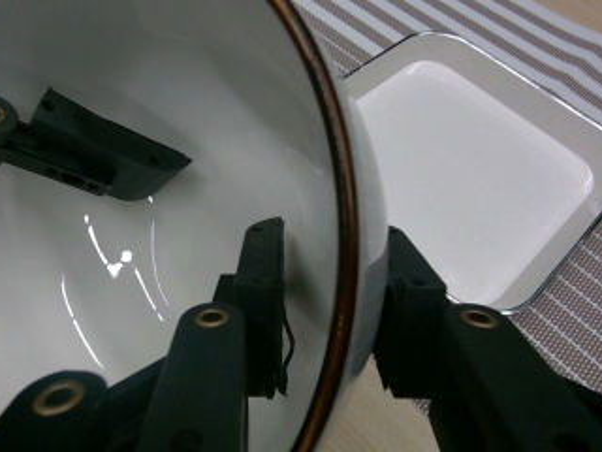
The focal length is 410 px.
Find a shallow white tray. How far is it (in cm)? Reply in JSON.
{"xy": [506, 170], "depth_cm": 23.5}
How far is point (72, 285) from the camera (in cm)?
15.7
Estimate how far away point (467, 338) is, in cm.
6.4
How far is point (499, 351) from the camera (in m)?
0.060
